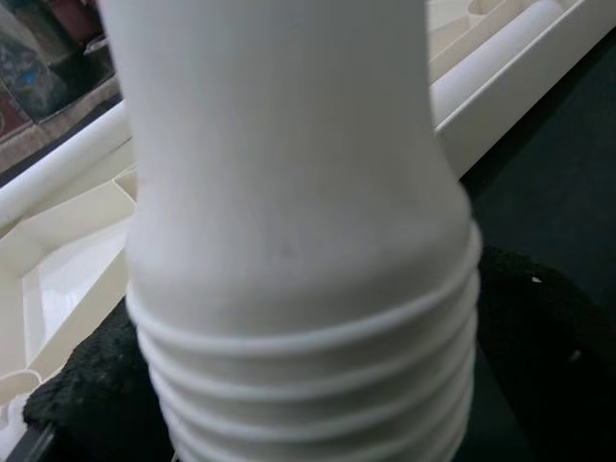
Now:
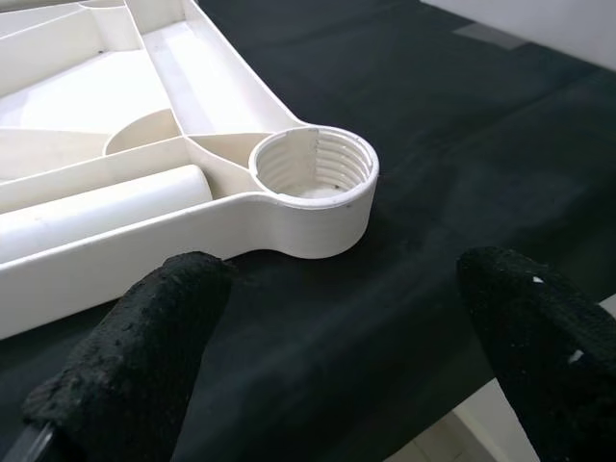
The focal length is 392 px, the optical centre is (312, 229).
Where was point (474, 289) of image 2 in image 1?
on the gripper
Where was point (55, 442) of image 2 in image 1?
on the gripper
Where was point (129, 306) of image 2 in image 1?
on the gripper
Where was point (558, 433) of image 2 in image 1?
on the gripper
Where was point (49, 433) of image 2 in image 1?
on the gripper
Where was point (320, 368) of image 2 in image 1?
out of view
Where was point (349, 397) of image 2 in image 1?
out of view
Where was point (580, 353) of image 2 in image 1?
on the gripper
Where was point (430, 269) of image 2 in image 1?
out of view
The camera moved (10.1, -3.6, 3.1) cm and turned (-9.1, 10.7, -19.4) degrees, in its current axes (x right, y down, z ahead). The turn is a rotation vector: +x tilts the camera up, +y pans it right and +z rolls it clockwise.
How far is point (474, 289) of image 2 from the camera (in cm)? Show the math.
In image 1: it moves with the camera, so can't triangulate
Depth by eye: about 9.1 cm
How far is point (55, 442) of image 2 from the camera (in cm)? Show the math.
In image 1: it moves with the camera, so can't triangulate
Depth by eye: about 5.0 cm
